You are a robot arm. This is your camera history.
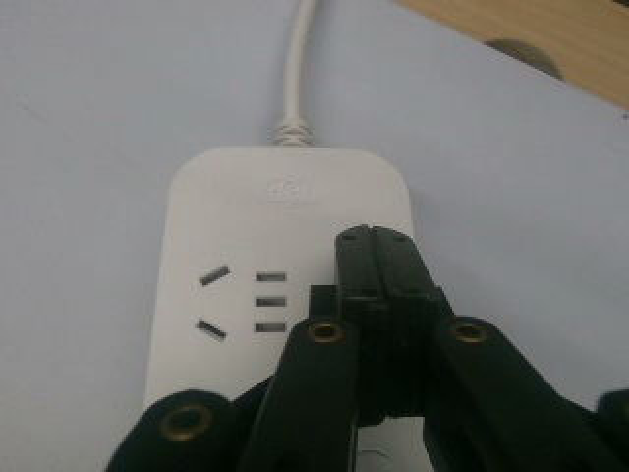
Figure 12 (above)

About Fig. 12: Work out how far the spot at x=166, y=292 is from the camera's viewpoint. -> 10.9 cm
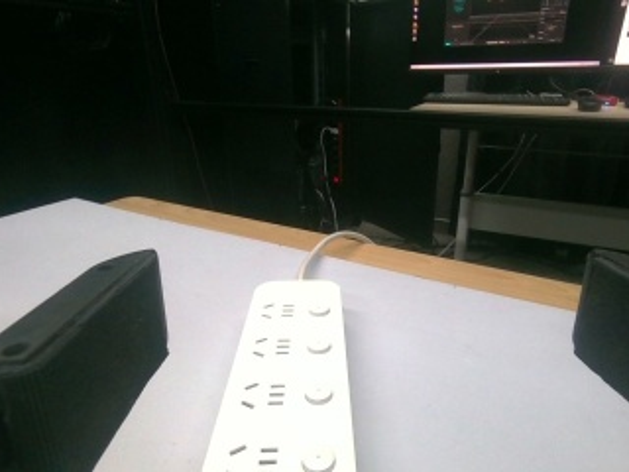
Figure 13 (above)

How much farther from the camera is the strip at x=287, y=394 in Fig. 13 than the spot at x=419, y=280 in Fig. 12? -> 14.5 cm
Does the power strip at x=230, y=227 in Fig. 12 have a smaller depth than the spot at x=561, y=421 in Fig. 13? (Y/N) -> Y
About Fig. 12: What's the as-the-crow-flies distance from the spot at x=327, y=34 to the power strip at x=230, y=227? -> 11.5 cm
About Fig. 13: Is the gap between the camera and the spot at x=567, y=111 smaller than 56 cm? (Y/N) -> N
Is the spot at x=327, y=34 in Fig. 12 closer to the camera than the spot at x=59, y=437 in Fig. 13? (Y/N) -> N
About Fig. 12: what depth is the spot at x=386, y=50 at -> 18.8 cm
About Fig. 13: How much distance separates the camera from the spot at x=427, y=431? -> 24.3 cm
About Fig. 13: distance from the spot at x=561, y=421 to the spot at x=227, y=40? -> 166.1 cm
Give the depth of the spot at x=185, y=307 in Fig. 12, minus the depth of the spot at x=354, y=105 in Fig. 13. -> -204.3 cm
